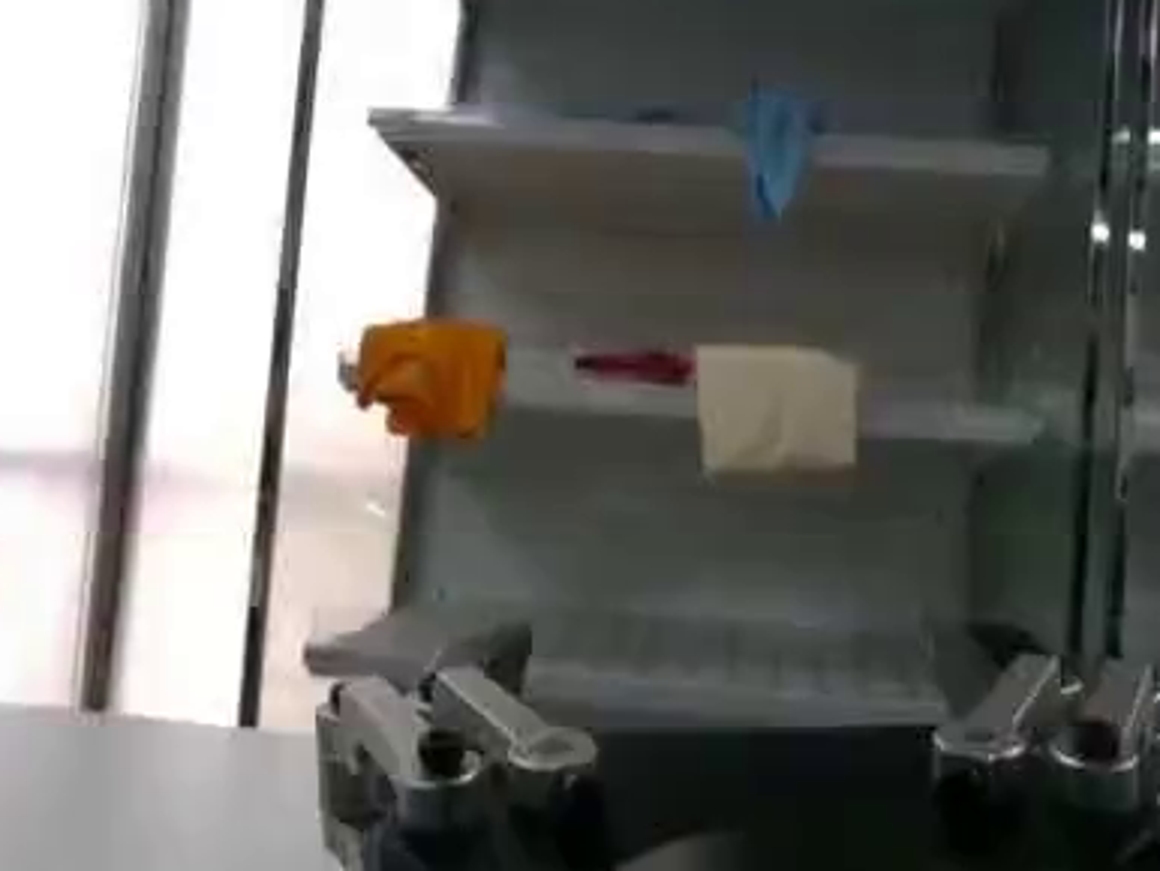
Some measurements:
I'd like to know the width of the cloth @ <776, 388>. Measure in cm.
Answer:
19.2 cm
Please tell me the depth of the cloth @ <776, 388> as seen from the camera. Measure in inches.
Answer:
48.5 in
